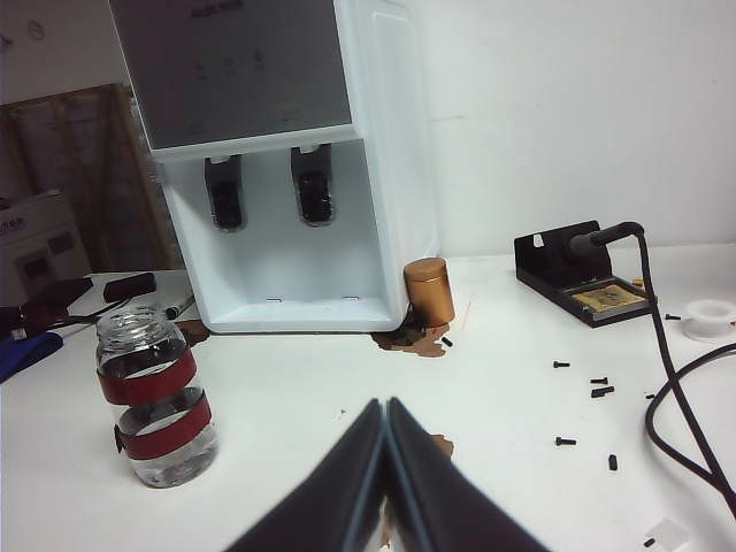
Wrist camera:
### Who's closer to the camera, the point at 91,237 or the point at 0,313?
The point at 0,313

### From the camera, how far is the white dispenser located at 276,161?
21.4 inches

